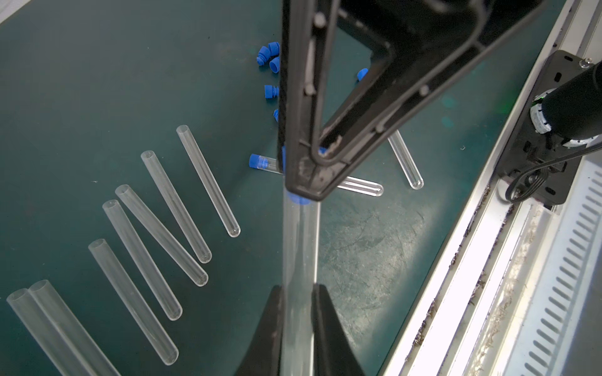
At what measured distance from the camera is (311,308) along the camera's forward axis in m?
0.079

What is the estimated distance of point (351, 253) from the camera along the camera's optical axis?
0.231 metres

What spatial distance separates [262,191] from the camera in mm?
250

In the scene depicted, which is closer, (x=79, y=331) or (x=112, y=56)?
(x=79, y=331)

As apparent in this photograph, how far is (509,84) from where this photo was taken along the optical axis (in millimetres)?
281

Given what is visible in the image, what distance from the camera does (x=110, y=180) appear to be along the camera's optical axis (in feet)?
0.848

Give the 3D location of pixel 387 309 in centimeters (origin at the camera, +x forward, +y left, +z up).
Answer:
(21.7, -9.1, -12.2)

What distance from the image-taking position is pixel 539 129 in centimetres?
24.8

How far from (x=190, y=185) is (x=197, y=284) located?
105 millimetres

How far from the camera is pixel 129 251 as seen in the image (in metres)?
0.235

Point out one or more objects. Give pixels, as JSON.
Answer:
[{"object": "clear test tube", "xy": [299, 254]}]

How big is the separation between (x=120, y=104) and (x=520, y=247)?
1.686 feet

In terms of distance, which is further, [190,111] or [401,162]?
[190,111]

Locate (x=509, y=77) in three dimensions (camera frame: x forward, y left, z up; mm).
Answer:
(284, -286, 134)

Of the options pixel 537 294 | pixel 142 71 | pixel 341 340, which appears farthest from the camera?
pixel 142 71

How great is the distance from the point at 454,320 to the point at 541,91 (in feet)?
0.941

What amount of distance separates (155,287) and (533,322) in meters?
0.389

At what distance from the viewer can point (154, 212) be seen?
247mm
